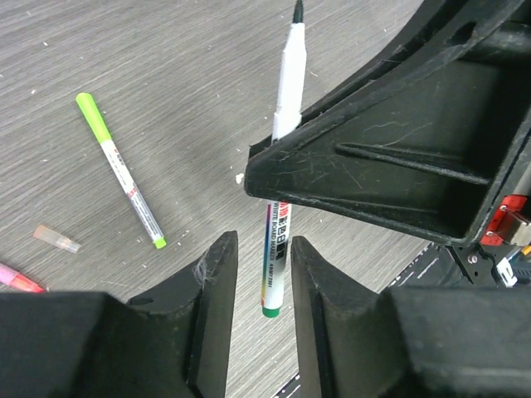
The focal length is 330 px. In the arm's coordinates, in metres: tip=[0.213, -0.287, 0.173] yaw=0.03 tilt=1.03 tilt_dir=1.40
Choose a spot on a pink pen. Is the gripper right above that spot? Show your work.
Pink pen: at (12, 278)
Where the gripper would land: (260, 237)
Error right in the picture ≈ -0.144 m
Error up in the picture ≈ -0.033 m
Picture right, in the arm's axes = (cos(yaw), sin(yaw)) = (cos(0.03), sin(0.03)) = (1.000, 0.030)
Picture up, in the arm's axes = (-sin(yaw), cos(yaw)) = (-0.030, 1.000)
Move = error right · picture right + error up · picture up = -0.144 · (1.000, 0.030) + (-0.033) · (-0.030, 1.000) = (-0.143, -0.037) m
Goal = tip + move = (0.213, -0.287) + (-0.143, -0.037) = (0.070, -0.324) m
Distance to move = √((-0.143)² + (-0.037)²) = 0.148 m
Lined up (within 0.02 m)? 0.148 ≥ 0.02, so no
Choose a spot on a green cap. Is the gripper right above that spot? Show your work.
Green cap: at (85, 101)
Where the gripper would land: (260, 237)
Error right in the picture ≈ -0.104 m
Error up in the picture ≈ 0.108 m
Picture right, in the arm's axes = (cos(yaw), sin(yaw)) = (cos(0.03), sin(0.03)) = (1.000, 0.030)
Picture up, in the arm's axes = (-sin(yaw), cos(yaw)) = (-0.030, 1.000)
Move = error right · picture right + error up · picture up = -0.104 · (1.000, 0.030) + 0.108 · (-0.030, 1.000) = (-0.107, 0.105) m
Goal = tip + move = (0.213, -0.287) + (-0.107, 0.105) = (0.106, -0.182) m
Distance to move = √((-0.107)² + 0.105²) = 0.150 m
Lined up (within 0.02 m)? 0.150 ≥ 0.02, so no
